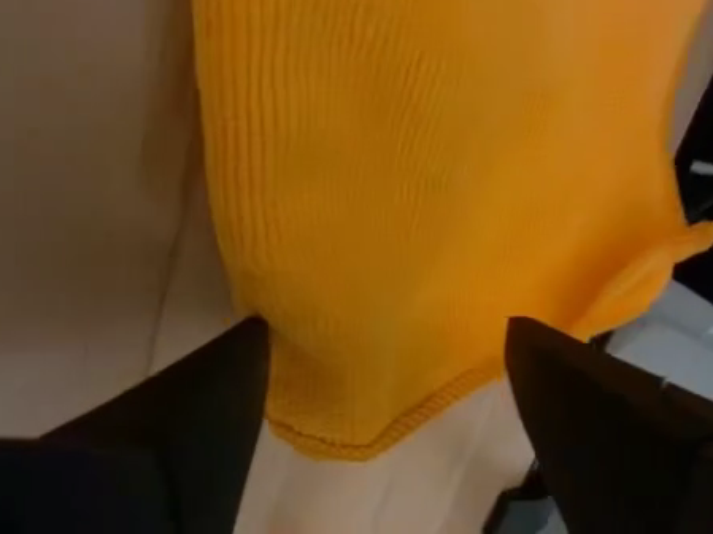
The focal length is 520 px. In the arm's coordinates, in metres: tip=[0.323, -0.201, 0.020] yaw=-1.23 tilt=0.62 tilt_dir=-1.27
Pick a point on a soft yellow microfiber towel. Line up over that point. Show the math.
Soft yellow microfiber towel: at (437, 94)
Going straight down, the gripper lands at: (389, 338)
Error right in the image ≈ 0.011 m
Error up in the image ≈ 0.050 m
Image right, in the arm's axes = (cos(yaw), sin(yaw)) = (cos(-1.23), sin(-1.23)) = (0.334, -0.942)
Image up, in the arm's axes = (-sin(yaw), cos(yaw)) = (0.942, 0.334)
Move = error right × image right + error up × image up = 0.011 × (0.334, -0.942) + 0.050 × (0.942, 0.334) = (0.051, 0.006) m
Goal = tip + move = (0.323, -0.201) + (0.051, 0.006) = (0.374, -0.195) m
Length of the move = √(0.051² + 0.006²) = 0.051 m
Already lined up (within 0.02 m)? 0.051 ≥ 0.02, so no
